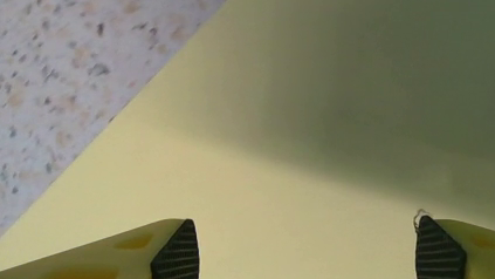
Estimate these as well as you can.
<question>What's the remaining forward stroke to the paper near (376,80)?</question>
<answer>~3.0 cm</answer>
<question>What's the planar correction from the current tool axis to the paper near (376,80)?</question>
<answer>right 1.6 cm, then up 2.2 cm</answer>
